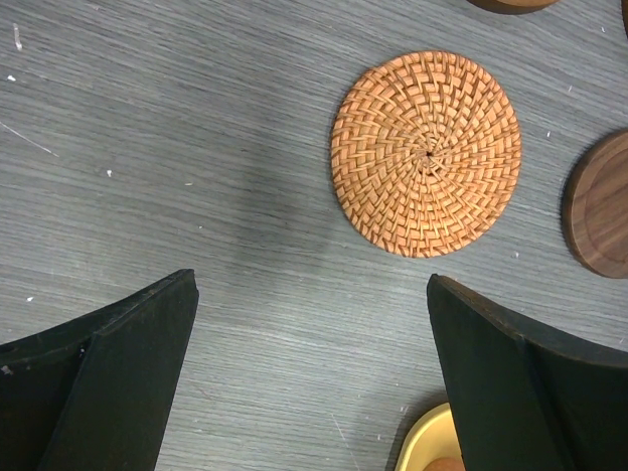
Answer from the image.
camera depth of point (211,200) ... 20 centimeters
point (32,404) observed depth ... 6 centimeters
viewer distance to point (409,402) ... 24 centimeters
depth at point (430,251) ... 21 centimeters
